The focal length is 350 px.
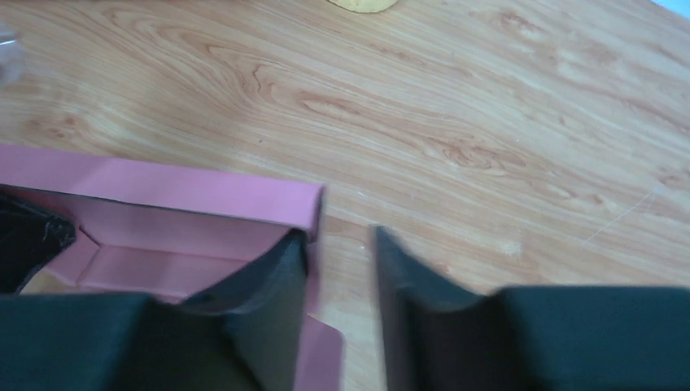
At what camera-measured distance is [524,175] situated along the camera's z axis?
31.0 centimetres

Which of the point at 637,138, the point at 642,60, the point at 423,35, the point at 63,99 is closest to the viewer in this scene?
the point at 63,99

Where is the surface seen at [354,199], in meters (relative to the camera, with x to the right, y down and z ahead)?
(0.010, 0.004, 0.260)

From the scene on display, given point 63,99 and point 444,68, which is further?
point 444,68

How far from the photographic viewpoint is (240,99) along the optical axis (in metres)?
0.264

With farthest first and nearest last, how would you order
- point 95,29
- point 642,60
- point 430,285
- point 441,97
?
1. point 642,60
2. point 441,97
3. point 95,29
4. point 430,285

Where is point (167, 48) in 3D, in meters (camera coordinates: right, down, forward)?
(-0.132, -0.110, 0.262)

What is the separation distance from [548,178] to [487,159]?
6.4cm

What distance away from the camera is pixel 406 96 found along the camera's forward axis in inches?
12.03

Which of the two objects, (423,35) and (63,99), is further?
(423,35)

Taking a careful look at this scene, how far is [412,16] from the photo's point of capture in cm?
34.1

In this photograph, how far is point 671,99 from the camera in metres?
0.405

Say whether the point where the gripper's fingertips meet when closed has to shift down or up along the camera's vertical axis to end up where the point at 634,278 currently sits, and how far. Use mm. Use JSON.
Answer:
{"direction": "down", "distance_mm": 56}

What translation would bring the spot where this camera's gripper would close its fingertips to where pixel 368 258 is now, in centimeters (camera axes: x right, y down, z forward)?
(2.5, 2.8, 9.8)

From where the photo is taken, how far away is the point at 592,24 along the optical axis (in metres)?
0.416

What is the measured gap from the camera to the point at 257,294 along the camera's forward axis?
7.8 cm

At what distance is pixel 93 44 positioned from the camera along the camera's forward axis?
24.9cm

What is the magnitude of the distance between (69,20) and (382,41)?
9.63 inches

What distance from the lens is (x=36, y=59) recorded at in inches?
9.25

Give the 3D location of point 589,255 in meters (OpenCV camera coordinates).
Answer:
(0.214, 0.053, 0.298)

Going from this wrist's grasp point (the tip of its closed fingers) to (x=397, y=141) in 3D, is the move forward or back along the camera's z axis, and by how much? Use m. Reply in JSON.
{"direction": "forward", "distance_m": 0.138}

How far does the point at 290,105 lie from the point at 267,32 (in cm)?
7.1

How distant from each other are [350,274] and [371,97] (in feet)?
0.489

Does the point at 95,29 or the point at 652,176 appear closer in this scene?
the point at 95,29

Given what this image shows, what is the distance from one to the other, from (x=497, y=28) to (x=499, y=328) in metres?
0.410

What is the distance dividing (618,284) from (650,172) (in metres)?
0.140

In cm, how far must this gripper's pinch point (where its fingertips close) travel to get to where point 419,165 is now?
15.8
